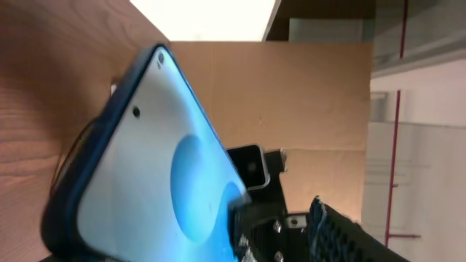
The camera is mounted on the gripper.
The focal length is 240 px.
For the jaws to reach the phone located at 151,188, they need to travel 24 millimeters left, 26 millimeters up and 16 millimeters back.
